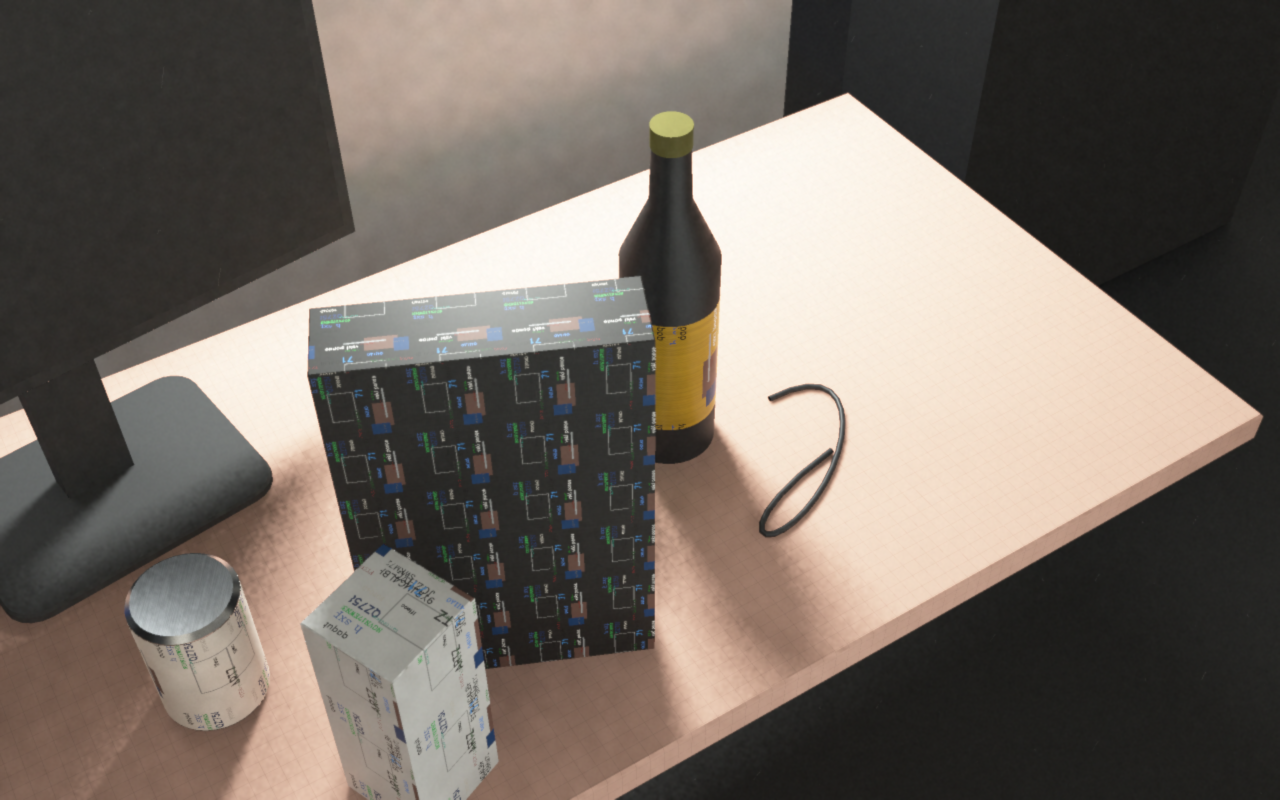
Prompt: i need the depth for the box at pixel (503, 454)
A) 50 in
B) 34 in
Response: B

Prompt: Can you tell me whether the bottle at pixel (677, 292) or pixel (921, 762) is closer to the camera?
A) pixel (921, 762)
B) the bottle at pixel (677, 292)
Response: B

Prompt: Looking at this photo, is pixel (872, 166) or pixel (12, 47) farther from where the picture was taken?
A) pixel (12, 47)
B) pixel (872, 166)
Response: B

Prompt: How far off is the can at pixel (198, 640) from whoever took this picture?
A) 36 in
B) 55 in
Response: A

Prompt: What distance is pixel (78, 518) from the camera at?
A) 44 in
B) 86 in
Response: A

Prompt: Can you tell how far pixel (29, 593) is from the camera?
A) 42 in
B) 8 in
C) 14 in
D) 24 in
Response: A

Prompt: How far apart are the box at pixel (503, 454) and the can at pixel (198, 640) in real space, point to point?
A) 20 in
B) 9 in
C) 94 in
D) 43 in
Response: B

Prompt: Pick the farther one: pixel (283, 387) or pixel (428, 558).
A) pixel (428, 558)
B) pixel (283, 387)
Response: B

